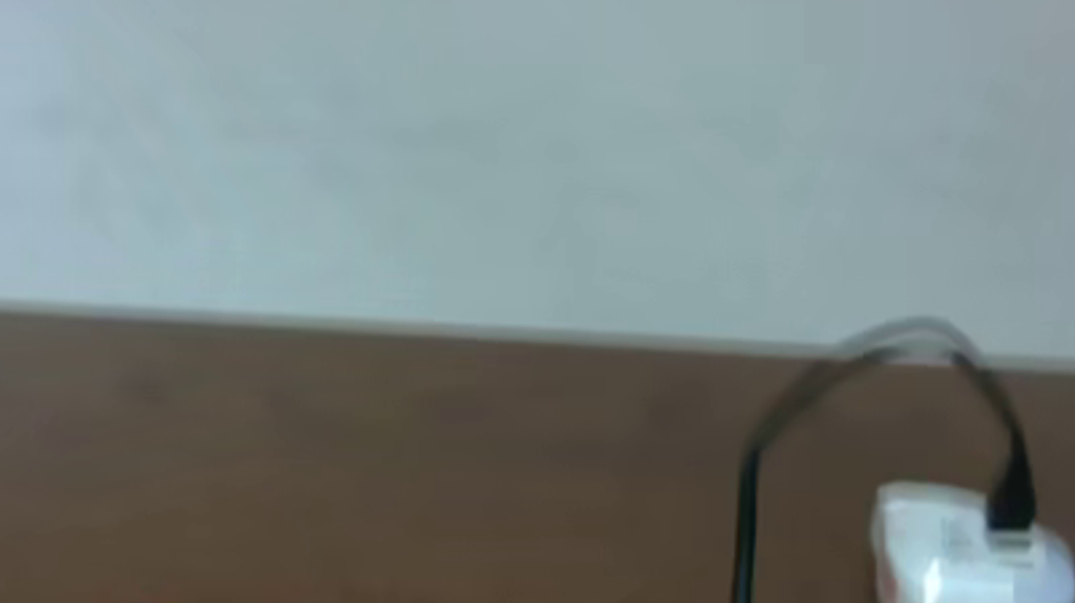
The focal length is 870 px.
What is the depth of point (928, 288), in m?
0.60
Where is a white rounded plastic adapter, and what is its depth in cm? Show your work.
Location: (971, 585)
Edges: (876, 576), (1060, 539)
Span in pixels = √((1060 - 876)² + (576 - 539)²) = 188 px
True span ≈ 7.3 cm
Distance from the camera = focal length · true span / span in pixels = 870 · 7.3 / 188 = 33.8 cm
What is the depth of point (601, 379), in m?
0.58
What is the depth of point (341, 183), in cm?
59.1
